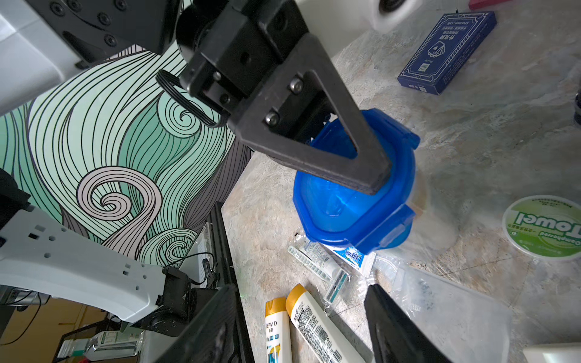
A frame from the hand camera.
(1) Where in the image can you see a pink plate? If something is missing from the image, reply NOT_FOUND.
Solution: NOT_FOUND
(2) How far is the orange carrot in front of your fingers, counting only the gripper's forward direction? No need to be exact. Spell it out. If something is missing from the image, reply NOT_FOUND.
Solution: NOT_FOUND
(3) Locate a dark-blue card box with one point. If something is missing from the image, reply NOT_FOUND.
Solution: (446, 51)
